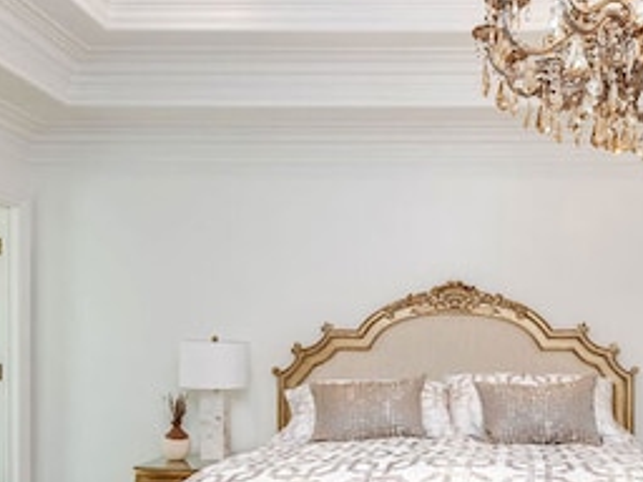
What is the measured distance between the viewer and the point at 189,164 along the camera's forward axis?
16.7ft

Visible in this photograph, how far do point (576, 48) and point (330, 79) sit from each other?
2.18 meters

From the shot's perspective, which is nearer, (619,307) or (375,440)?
(375,440)

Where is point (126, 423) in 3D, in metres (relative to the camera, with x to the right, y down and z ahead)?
(-1.11, 1.06, 4.97)

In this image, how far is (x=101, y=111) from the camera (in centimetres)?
480

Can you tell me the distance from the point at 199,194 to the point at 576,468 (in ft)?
9.57

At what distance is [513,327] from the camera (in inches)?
182

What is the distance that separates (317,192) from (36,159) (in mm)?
1618

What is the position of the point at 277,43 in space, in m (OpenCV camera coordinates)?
(-0.19, -0.93, 4.33)

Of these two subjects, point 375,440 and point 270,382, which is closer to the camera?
point 375,440

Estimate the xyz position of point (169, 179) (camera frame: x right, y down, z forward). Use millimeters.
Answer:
(-845, -329, 5102)

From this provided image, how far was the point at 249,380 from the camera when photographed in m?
4.88

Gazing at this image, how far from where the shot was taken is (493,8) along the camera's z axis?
8.15 ft

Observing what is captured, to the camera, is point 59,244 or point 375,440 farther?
point 59,244

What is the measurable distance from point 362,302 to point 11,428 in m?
2.06

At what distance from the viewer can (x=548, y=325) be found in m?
4.62

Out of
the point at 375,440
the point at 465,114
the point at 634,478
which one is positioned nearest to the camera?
the point at 634,478

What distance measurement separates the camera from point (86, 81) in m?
4.72

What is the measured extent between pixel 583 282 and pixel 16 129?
3217 millimetres

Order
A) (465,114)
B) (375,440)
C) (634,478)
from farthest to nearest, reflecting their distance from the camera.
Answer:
(465,114) → (375,440) → (634,478)

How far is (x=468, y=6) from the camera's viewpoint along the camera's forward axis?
158 inches

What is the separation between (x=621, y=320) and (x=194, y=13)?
2.73 meters

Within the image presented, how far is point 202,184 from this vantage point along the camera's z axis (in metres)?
5.06
